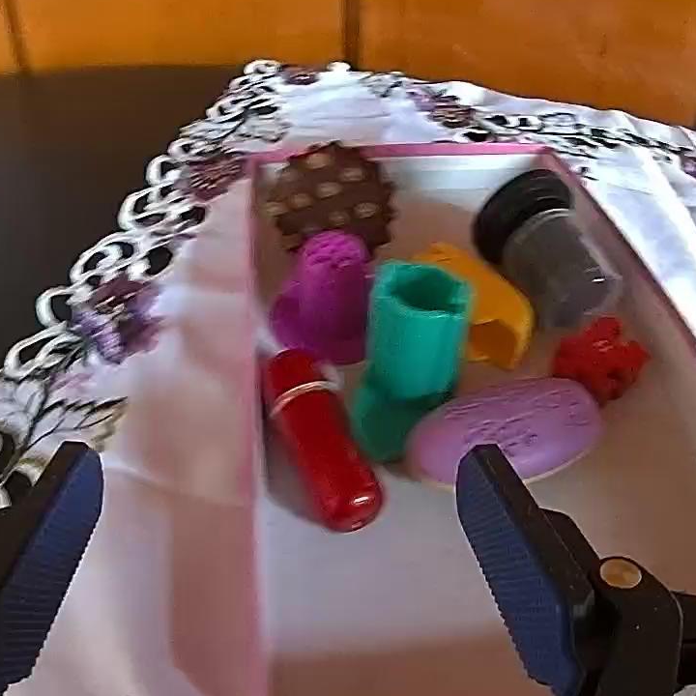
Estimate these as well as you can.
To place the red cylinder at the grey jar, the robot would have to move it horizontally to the right in the image.
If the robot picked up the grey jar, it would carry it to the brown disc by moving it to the left in the frame.
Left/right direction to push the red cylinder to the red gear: right.
